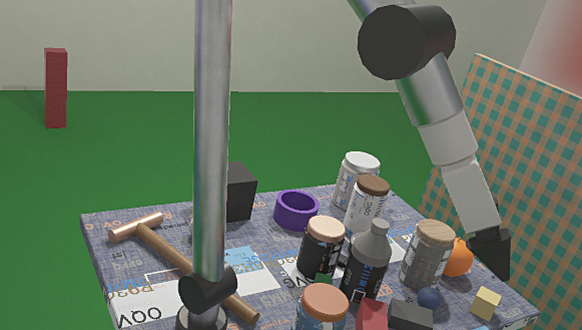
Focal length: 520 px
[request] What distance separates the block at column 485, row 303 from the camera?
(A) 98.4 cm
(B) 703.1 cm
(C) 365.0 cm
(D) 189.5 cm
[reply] A
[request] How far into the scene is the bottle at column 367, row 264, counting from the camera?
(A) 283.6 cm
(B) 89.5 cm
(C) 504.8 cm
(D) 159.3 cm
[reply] B
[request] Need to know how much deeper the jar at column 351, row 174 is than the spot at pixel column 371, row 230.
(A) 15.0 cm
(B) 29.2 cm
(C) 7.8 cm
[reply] B
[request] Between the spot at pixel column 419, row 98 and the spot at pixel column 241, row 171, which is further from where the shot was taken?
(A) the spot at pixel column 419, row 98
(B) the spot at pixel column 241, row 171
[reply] B
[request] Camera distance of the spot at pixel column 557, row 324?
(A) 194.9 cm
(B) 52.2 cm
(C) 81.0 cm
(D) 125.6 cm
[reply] D
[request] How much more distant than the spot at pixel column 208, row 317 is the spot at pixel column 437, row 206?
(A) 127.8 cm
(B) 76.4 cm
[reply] B
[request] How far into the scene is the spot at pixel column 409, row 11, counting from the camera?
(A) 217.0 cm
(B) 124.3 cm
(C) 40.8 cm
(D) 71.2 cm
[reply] C
